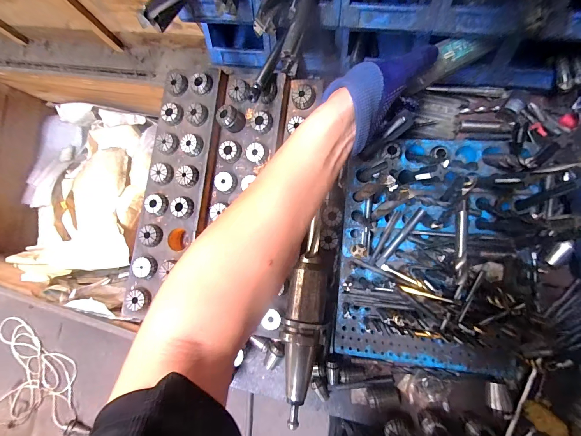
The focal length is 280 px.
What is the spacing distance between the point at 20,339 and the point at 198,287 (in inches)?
67.96

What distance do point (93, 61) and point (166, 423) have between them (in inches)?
29.86

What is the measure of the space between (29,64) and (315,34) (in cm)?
71.1

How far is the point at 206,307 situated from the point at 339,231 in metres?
0.23

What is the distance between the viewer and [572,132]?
37.1 cm

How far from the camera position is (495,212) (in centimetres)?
35.7

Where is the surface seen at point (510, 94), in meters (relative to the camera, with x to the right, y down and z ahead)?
(0.312, -0.175, 0.402)

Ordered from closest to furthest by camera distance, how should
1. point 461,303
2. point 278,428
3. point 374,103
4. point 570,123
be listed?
point 374,103 < point 461,303 < point 570,123 < point 278,428

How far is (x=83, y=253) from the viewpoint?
853 millimetres

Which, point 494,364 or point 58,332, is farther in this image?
point 58,332

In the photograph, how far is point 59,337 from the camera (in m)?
1.36

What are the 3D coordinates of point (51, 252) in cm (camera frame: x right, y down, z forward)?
(-71.8, 10.5, 85.2)

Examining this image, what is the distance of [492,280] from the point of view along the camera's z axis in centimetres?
35.9

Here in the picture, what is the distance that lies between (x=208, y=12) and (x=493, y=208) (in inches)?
17.14

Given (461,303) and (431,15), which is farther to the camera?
(461,303)

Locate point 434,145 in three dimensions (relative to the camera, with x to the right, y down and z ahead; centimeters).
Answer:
(18.6, -9.4, 36.7)

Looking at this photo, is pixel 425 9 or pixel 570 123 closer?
pixel 425 9

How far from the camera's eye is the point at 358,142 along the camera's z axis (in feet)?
0.92

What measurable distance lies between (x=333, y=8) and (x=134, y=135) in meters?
0.67

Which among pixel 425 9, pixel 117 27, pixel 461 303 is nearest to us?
pixel 425 9

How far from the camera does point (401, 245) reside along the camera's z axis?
1.241 ft

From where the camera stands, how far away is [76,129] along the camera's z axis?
0.92 metres

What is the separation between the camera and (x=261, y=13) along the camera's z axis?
0.29 m
